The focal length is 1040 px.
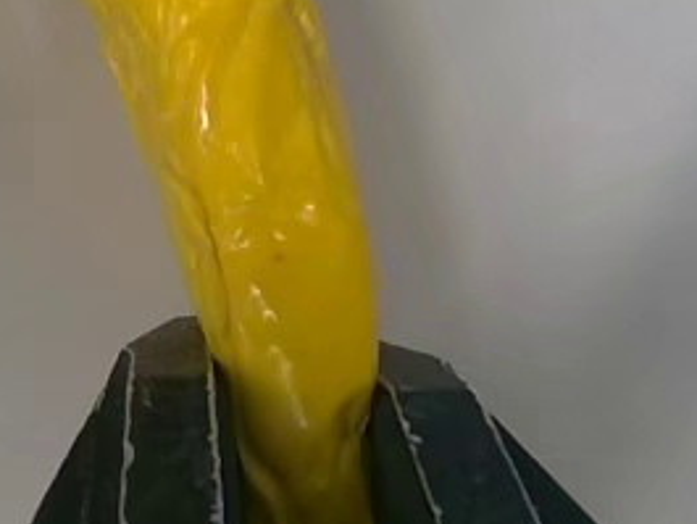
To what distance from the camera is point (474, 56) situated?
11.8 centimetres

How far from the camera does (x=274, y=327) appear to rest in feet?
0.25

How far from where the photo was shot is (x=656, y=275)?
117mm

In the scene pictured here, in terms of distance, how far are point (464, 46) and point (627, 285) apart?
31 mm

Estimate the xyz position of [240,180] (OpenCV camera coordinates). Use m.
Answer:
(-0.008, -0.006, 0.075)

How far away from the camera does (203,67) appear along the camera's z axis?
0.08 m

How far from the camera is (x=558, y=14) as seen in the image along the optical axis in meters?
0.12

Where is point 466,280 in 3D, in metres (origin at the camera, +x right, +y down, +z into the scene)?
(0.012, 0.002, 0.112)

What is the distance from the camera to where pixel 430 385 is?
79 millimetres

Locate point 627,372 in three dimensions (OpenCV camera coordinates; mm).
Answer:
(28, 11, 113)

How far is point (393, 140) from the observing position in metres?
0.11

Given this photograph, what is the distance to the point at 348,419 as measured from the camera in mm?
77

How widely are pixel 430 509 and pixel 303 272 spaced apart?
0.02 metres

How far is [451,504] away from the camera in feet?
0.22

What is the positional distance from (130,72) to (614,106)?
2.35 inches
